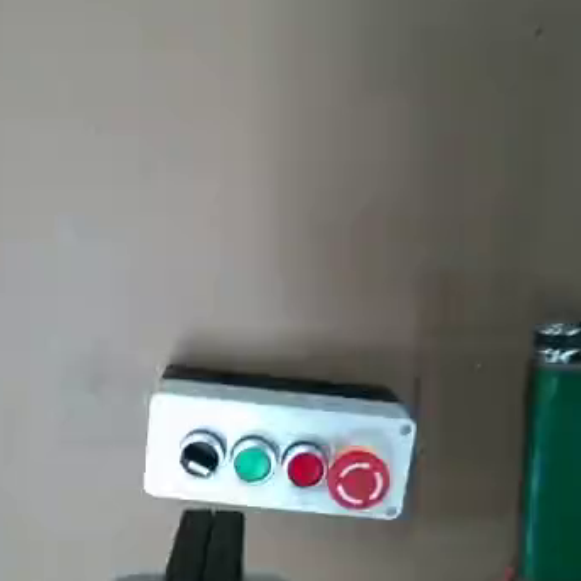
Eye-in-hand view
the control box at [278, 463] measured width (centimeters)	7.8
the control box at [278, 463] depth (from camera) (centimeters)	41.9
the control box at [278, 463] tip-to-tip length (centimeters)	16.9
